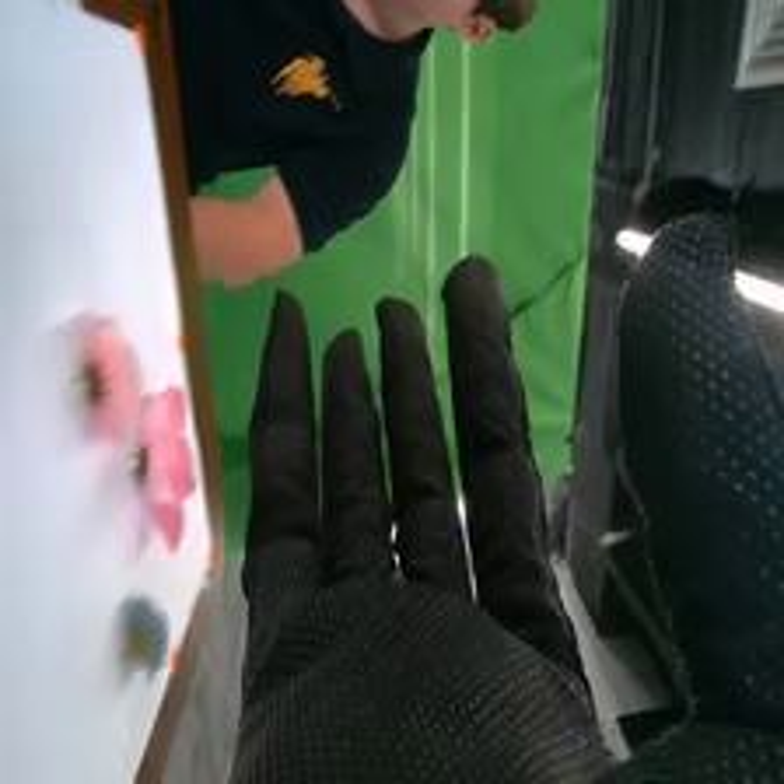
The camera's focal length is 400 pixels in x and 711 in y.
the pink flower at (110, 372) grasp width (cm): 3.3
